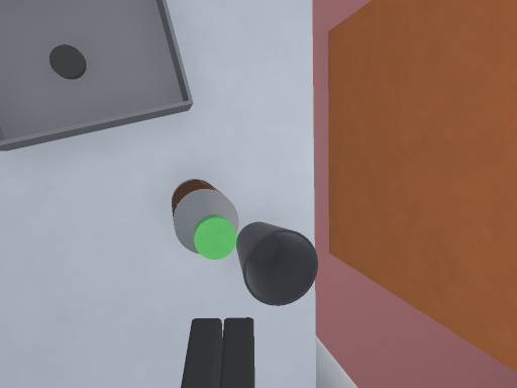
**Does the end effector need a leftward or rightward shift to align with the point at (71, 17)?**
For the point at (71, 17), it's left.

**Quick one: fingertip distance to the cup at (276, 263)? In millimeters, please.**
Estimated at 297mm.

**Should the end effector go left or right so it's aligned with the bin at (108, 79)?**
Should be left.

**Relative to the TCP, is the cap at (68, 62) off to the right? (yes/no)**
No.

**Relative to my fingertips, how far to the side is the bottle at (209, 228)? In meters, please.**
Just about 0.018m to the left.

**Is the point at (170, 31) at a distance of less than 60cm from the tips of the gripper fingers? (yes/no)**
Yes.

